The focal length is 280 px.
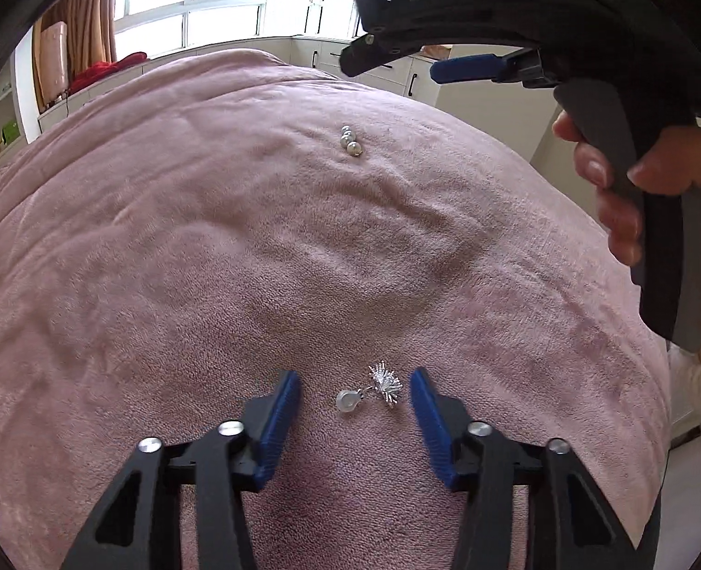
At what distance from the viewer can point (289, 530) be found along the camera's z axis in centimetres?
7.1

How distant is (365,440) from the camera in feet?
0.317

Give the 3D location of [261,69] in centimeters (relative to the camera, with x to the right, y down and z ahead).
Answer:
(-19.1, -47.3, 46.1)

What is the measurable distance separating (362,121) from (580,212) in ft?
0.940

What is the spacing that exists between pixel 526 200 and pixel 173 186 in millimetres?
307

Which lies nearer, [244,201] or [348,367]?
[348,367]

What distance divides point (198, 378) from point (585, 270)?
10.74 inches

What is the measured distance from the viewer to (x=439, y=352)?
0.398 ft

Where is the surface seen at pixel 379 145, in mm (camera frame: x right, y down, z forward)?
(25, -124, 228)

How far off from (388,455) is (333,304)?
0.071 metres

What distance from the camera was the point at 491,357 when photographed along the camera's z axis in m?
0.120

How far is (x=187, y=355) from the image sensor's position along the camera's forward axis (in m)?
0.107

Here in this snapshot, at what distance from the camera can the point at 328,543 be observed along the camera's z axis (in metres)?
0.068

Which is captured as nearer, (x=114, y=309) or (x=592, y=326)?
(x=114, y=309)

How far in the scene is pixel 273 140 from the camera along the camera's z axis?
0.221 meters

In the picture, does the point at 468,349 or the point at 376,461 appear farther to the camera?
the point at 468,349

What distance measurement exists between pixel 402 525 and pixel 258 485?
0.057 metres

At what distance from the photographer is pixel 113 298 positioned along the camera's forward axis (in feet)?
0.383

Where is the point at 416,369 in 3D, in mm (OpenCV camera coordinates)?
(27, 34, 107)

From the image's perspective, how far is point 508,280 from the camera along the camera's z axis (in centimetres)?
15.5

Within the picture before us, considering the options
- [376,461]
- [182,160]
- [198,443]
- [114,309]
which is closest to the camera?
[198,443]

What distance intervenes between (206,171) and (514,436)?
0.259 m

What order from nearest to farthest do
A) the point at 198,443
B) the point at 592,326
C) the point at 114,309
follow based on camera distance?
the point at 198,443
the point at 114,309
the point at 592,326
